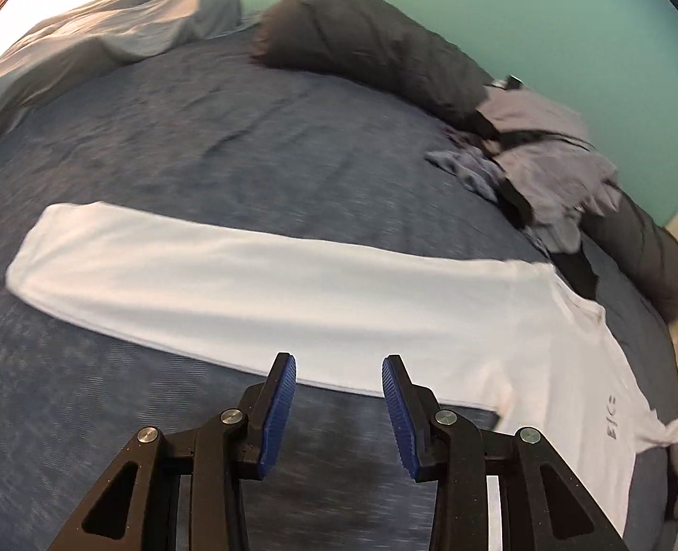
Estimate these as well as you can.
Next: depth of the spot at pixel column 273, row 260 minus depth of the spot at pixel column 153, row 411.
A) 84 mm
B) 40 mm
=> A)
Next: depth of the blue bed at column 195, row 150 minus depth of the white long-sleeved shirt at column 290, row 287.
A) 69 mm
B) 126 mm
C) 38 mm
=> A)
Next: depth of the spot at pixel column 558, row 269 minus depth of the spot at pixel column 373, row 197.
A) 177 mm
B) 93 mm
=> B)
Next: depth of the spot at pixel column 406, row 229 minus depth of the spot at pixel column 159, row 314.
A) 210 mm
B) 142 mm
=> B)
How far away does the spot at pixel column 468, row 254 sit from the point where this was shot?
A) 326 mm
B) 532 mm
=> A)
